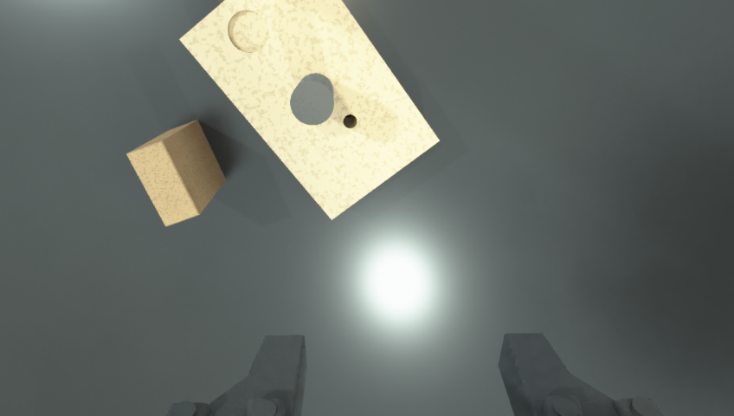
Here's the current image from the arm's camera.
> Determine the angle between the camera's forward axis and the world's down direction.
20°
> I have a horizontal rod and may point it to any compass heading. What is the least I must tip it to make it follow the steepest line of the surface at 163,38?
0°
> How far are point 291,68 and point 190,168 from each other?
0.098 meters
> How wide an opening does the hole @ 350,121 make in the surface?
0.010 meters
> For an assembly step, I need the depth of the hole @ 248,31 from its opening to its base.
0.004 meters
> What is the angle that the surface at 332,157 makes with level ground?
0°
